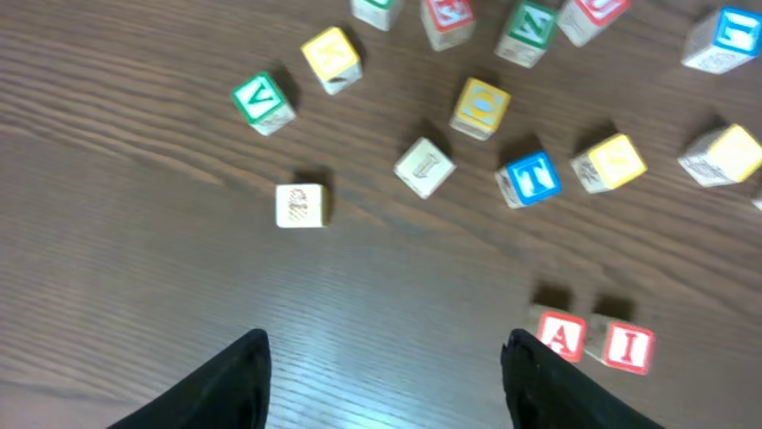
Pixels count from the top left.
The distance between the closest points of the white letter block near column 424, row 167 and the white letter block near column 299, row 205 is 5.1 cm.
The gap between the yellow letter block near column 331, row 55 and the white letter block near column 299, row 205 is 7.1 cm.
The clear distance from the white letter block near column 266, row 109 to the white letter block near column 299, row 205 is 4.3 cm.
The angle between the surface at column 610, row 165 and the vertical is 86 degrees.
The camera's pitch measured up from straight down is 3 degrees.
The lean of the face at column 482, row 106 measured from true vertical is 87 degrees.
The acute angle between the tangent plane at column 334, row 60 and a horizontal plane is 3 degrees.
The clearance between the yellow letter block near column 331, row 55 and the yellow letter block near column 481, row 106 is 7.5 cm.
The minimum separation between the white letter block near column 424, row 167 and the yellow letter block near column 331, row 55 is 6.8 cm.
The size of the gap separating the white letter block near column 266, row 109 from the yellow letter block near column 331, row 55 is 2.7 cm.
